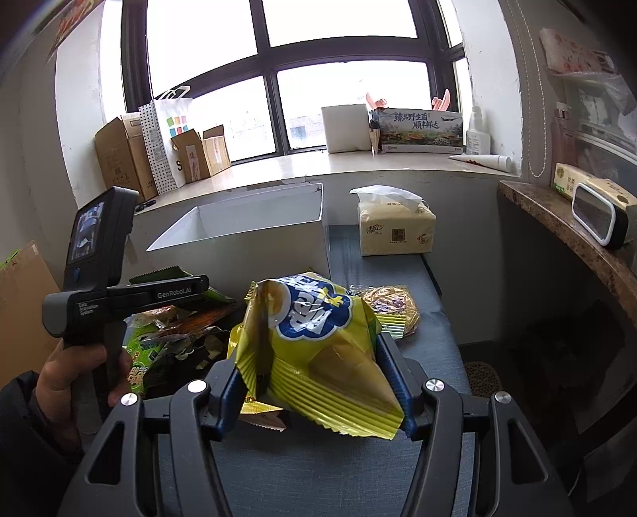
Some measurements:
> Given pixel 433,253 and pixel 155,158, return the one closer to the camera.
Pixel 433,253.
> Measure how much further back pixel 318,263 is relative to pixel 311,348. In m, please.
0.244 m.
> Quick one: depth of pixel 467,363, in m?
0.801 m.
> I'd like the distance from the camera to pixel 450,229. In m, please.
0.531 m.
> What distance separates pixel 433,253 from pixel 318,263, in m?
0.387 m.
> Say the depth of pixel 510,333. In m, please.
0.711 m.
